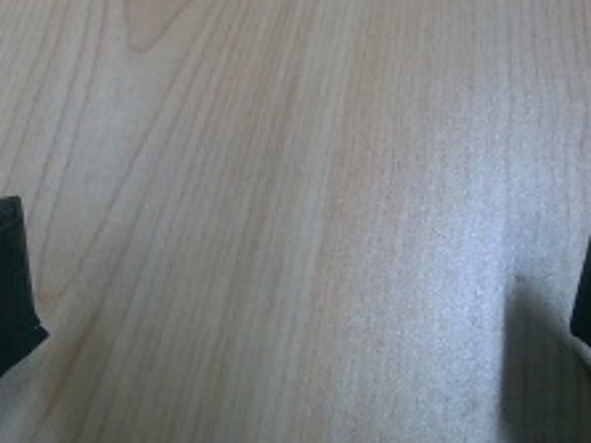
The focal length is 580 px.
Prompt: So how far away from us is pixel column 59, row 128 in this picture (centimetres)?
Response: Estimated at 11.8 cm.

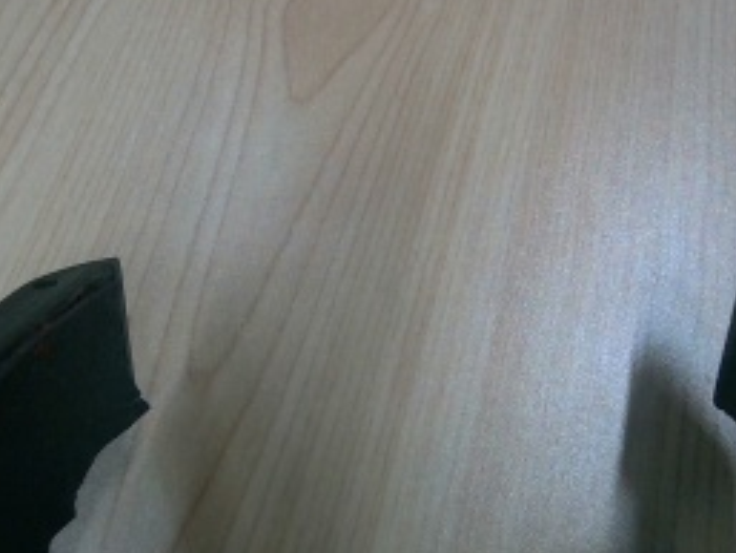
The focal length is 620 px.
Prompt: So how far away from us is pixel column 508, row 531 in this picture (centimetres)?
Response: Estimated at 9.7 cm.

